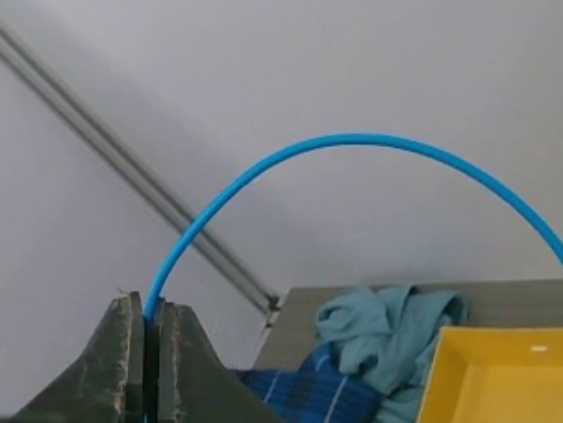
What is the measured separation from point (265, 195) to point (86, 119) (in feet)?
0.822

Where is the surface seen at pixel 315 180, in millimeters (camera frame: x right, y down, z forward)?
(36, -35, 849)

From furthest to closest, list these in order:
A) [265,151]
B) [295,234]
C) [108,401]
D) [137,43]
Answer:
[295,234]
[265,151]
[137,43]
[108,401]

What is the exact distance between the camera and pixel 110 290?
935mm

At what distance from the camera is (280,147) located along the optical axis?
0.826m

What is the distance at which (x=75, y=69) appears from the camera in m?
0.860

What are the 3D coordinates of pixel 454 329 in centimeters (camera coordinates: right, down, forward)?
(17.0, 11.8, 75.7)

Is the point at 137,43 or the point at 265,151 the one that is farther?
the point at 265,151

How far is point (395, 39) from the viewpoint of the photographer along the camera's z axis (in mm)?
643

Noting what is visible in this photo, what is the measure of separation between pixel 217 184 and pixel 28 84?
0.271m

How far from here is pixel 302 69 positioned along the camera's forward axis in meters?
0.713

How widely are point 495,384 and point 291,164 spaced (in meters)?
0.316

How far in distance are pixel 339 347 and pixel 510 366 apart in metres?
0.181

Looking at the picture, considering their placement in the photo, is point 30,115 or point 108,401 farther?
point 30,115

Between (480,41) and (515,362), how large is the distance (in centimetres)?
33.1

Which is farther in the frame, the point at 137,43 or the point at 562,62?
the point at 137,43

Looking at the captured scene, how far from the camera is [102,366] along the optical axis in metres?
0.098

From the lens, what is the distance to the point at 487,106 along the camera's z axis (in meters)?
0.663

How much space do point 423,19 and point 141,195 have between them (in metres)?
0.498

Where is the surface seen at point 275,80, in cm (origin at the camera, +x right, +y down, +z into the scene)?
(-0.9, -13.1, 74.0)

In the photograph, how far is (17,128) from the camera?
2.829ft

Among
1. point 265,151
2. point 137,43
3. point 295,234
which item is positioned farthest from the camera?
point 295,234

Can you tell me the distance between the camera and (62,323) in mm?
881
